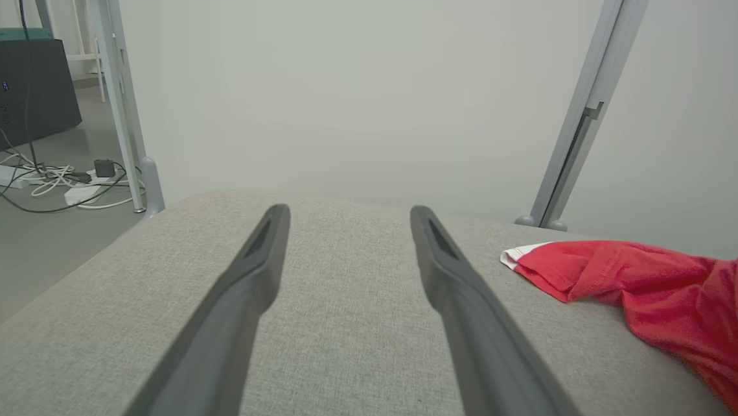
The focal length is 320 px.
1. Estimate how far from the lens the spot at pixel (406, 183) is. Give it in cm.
Looking through the camera, the spot at pixel (406, 183) is about 72.0 centimeters away.
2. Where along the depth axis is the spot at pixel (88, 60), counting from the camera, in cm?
The spot at pixel (88, 60) sits 238.7 centimeters from the camera.
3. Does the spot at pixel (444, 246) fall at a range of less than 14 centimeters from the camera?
Yep
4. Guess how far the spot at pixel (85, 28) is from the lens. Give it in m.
The camera is separated from the spot at pixel (85, 28) by 2.331 meters.
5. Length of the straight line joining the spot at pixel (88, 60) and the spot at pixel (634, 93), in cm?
Straight-line distance, the spot at pixel (88, 60) to the spot at pixel (634, 93): 346.0 centimeters.
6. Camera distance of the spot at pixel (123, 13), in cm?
The spot at pixel (123, 13) appears at a camera distance of 63.4 centimeters.
